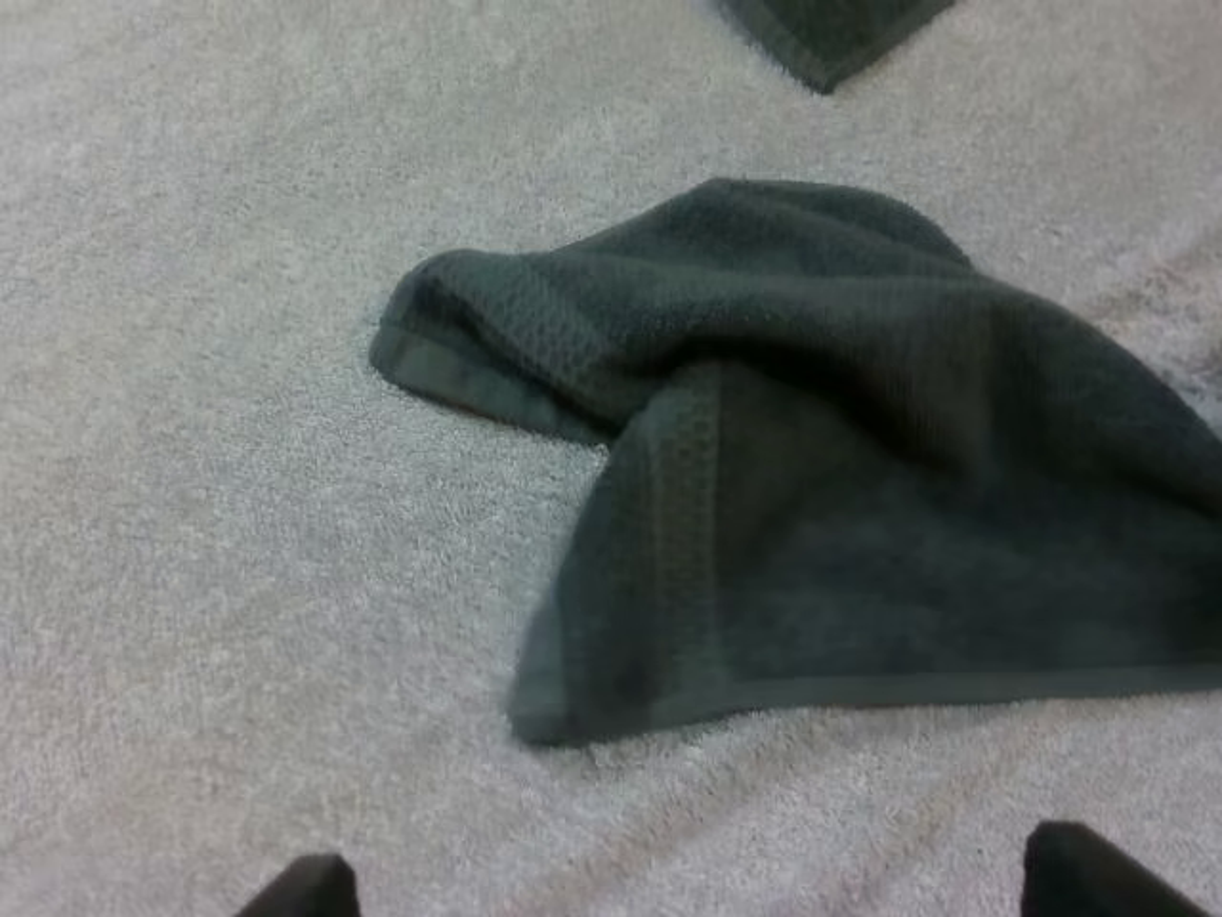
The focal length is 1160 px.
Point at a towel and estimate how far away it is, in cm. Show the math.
Pixel: (841, 480)
Endpoints: (776, 182), (822, 706)
Size in the image = √((822 − 776)² + (706 − 182)²) = 526 px
Physical size ≈ 18.4 cm
Distance = focal length × physical size / size in the image = 1160 × 18.4 / 526 = 40.6 cm
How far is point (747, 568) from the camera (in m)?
0.358
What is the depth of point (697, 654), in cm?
34.8
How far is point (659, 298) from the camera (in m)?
0.358
